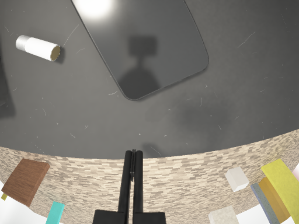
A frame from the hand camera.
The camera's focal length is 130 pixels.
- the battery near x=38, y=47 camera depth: 7.3cm
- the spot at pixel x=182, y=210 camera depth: 186.6cm
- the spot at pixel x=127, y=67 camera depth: 9.3cm
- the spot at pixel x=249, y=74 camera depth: 10.6cm
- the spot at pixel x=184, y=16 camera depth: 7.7cm
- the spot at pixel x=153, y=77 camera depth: 9.8cm
